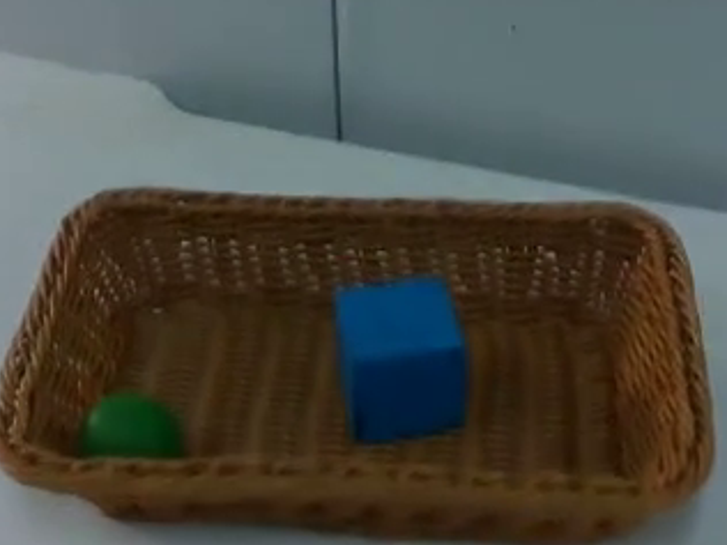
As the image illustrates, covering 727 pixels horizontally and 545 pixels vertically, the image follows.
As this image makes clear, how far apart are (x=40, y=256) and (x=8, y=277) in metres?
0.02

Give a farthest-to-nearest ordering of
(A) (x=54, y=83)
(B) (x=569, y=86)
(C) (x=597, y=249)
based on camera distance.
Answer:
(A) (x=54, y=83), (B) (x=569, y=86), (C) (x=597, y=249)

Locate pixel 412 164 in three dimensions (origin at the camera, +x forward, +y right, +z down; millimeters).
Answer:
(825, 29, -63)

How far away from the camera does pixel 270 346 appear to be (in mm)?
684

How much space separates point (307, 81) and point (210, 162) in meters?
0.08

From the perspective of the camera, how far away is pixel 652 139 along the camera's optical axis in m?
0.80

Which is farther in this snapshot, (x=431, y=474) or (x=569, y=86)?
(x=569, y=86)

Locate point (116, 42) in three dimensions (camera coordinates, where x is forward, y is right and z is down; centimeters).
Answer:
(90.1, -15.7, -14.6)

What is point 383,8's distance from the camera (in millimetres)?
808

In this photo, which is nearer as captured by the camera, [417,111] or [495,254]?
[495,254]

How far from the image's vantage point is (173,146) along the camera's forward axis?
85.0 cm

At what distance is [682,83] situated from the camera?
76.7 centimetres

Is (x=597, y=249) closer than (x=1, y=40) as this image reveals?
Yes

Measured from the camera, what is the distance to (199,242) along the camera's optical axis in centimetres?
68.9

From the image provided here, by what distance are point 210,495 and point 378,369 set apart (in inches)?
3.47

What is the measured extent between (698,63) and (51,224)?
0.36m

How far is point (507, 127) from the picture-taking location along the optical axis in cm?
82.7

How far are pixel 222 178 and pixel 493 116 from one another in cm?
16.3

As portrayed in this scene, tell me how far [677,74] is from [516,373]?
0.21 meters

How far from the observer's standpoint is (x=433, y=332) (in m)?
0.59

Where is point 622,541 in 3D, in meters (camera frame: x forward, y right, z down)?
(0.587, 0.109, 0.114)

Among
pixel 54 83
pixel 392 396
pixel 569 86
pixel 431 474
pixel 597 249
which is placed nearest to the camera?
pixel 431 474

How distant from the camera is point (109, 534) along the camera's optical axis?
60.1 cm
